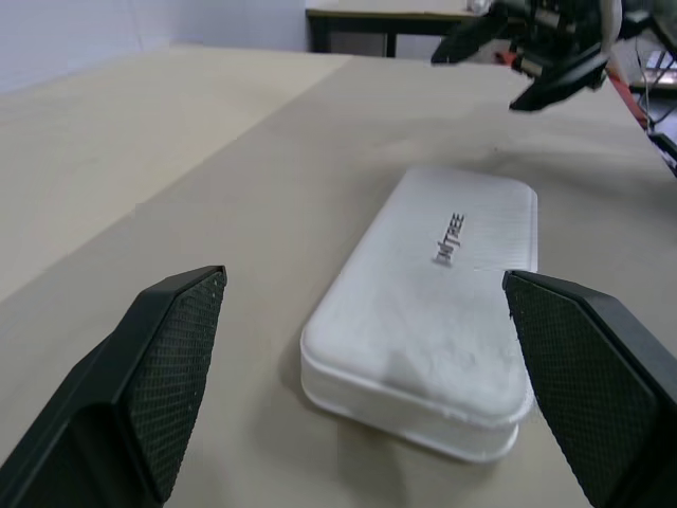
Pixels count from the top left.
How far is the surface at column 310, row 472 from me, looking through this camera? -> 0.138 metres
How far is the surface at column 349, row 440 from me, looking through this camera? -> 0.150 metres
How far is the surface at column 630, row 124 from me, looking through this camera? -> 0.438 metres
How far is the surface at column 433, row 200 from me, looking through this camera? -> 0.246 metres
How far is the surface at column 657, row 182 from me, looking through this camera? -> 0.323 metres
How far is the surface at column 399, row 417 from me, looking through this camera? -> 0.144 metres
